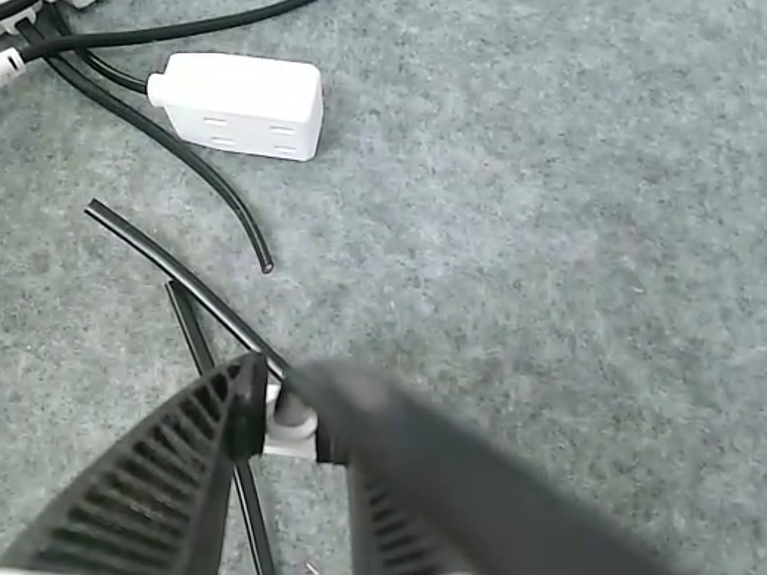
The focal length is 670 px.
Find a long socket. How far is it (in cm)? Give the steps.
Pixel: (241, 108)
Opposite edges: (149, 93), (323, 114)
Size in pixels = sqrt((323 - 149)^2 + (114 - 93)^2) = 175 px
Physical size ≈ 5.8 cm
Distance = focal length * physical size / size in pixels = 670 * 5.8 / 175 = 22.2 cm
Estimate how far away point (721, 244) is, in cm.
22.7
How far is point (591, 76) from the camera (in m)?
0.25
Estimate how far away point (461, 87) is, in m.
0.25
